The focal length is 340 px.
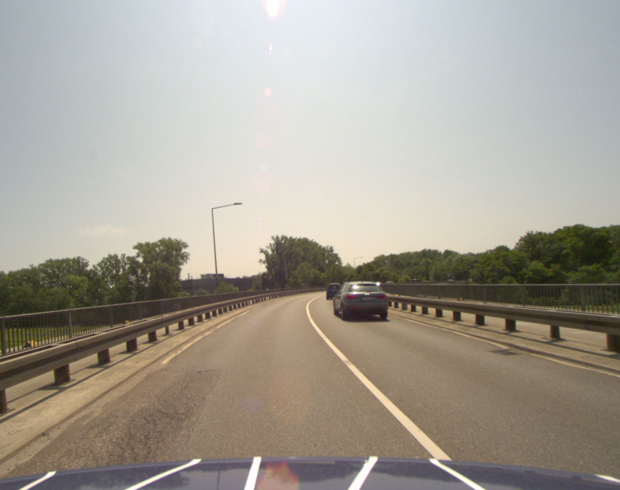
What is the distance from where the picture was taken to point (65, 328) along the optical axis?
8.74m

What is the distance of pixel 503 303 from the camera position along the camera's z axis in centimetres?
1409

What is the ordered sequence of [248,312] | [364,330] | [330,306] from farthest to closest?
[330,306]
[248,312]
[364,330]

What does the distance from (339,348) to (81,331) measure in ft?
25.7

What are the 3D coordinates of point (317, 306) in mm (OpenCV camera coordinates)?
(448, 4672, 26048)

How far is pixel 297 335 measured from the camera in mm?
11325

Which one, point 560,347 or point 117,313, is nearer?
point 560,347

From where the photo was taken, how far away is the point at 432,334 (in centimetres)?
1133

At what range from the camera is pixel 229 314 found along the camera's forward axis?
18414 mm

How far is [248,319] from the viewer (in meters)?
16.5

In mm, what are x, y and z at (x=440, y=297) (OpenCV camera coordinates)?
(7000, 2934, 19953)

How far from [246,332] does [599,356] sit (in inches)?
351

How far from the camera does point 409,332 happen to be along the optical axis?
12.1m

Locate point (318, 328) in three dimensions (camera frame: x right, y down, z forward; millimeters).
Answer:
(270, 3175, 12920)

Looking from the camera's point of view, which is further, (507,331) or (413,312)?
(413,312)

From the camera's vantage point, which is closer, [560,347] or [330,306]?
[560,347]

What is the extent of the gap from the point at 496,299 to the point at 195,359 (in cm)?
1224

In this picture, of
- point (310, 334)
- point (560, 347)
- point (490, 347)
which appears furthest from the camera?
point (310, 334)

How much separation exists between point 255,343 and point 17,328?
19.4 ft

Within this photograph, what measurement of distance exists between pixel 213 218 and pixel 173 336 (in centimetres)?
2012

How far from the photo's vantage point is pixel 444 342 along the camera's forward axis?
9.89 m

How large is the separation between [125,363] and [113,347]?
0.90 metres

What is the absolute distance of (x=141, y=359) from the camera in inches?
275
